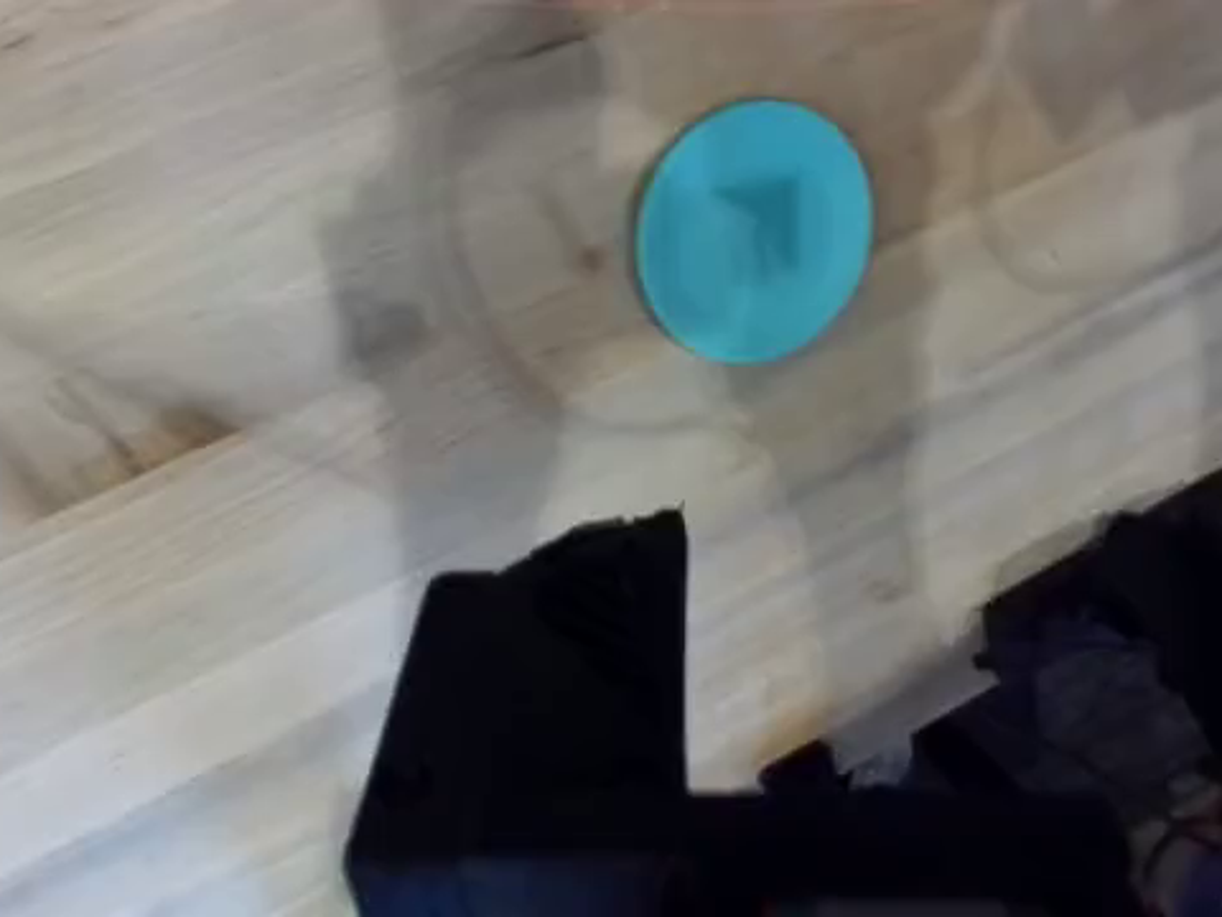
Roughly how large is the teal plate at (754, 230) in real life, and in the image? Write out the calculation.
True span ~ 11.4 cm
Edges: (752, 100), (752, 362)
Span in pixels = 362 - 100 = 262 px
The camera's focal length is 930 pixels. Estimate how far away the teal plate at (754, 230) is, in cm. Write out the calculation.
Depth = focal length * true span / span in pixels = 930 * 11.4 / 262 = 40.5 cm
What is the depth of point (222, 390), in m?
0.36
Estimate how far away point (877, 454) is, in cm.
49.4
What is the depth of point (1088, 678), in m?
0.57
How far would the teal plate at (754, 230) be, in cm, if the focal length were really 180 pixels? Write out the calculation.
Depth = focal length * true span / span in pixels = 180 * 11.4 / 262 = 7.8 cm
